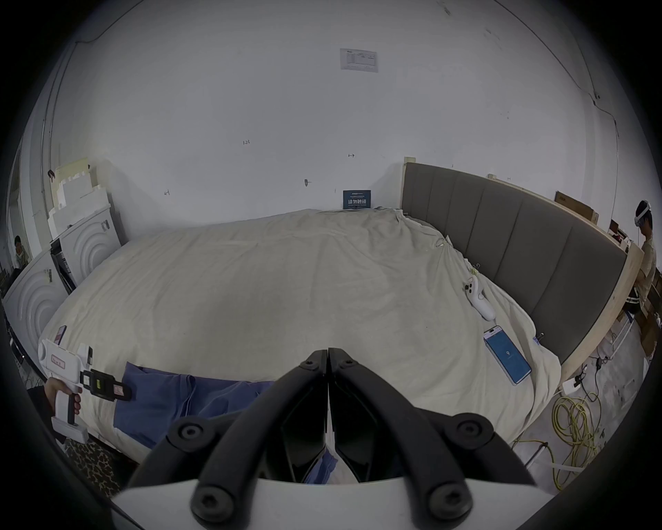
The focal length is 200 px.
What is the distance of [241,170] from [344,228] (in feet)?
2.430

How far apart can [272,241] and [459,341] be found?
716 mm

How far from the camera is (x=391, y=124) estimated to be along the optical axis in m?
0.950

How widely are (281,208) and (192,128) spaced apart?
31.85 inches

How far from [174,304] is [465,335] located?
0.768 metres

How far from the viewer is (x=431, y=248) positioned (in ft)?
2.142

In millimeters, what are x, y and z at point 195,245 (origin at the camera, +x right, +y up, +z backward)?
(-646, 95, -787)

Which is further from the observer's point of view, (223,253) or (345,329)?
(223,253)

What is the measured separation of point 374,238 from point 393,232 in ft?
0.356

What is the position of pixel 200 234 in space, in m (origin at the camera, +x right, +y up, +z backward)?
(-0.716, 0.169, -0.911)

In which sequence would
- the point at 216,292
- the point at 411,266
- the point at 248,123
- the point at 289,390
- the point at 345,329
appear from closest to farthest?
the point at 289,390, the point at 345,329, the point at 216,292, the point at 411,266, the point at 248,123

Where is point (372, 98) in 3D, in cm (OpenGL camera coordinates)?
(24.0, 97.3, -85.6)

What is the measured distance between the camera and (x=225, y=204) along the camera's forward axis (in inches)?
43.01

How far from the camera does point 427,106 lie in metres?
0.879

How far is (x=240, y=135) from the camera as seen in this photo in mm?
894

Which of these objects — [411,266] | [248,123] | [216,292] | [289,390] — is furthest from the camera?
[248,123]

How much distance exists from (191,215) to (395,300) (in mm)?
1345

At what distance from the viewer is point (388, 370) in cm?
31.9

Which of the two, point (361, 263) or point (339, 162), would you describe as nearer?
point (361, 263)

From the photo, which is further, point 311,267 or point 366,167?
point 366,167

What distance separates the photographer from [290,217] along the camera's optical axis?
3.398 feet

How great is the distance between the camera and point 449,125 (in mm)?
944

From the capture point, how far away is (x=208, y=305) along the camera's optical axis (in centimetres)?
45.8
